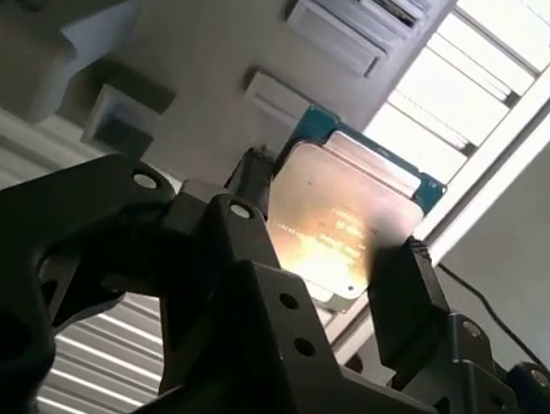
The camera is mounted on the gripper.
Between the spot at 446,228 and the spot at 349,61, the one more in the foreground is the spot at 349,61.
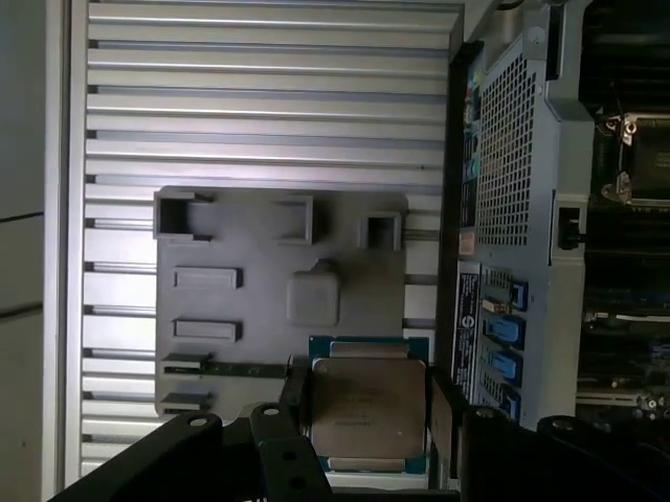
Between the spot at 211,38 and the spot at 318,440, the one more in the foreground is the spot at 318,440.
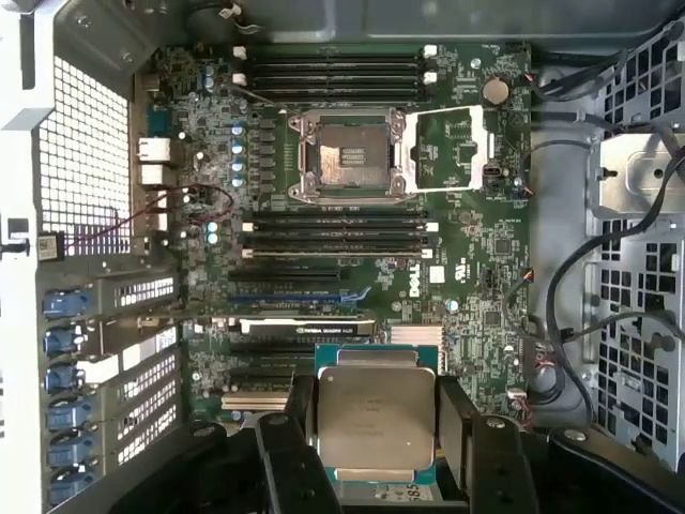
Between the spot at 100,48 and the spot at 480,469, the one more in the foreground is the spot at 480,469.
